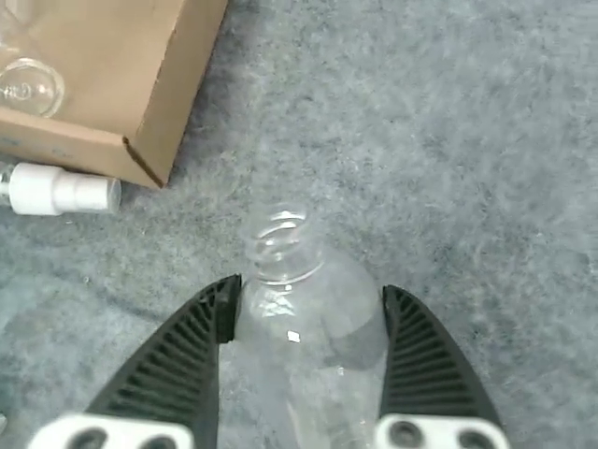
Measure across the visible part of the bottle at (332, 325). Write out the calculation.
Real size ≈ 4.5 cm
Edge pixels: (236, 325), (384, 325)
Apparent size = 384 − 236 = 148 px
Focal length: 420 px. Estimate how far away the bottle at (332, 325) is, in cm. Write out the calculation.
Distance = focal length × real size ÷ apparent size = 420 × 4.5 ÷ 148 = 12.8 cm
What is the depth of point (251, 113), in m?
0.215
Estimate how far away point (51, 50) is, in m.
0.221
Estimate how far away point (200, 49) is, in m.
0.197
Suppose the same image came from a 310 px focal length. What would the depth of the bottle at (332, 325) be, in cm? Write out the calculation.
Distance = focal length × real size ÷ apparent size = 310 × 4.5 ÷ 148 = 9.4 cm
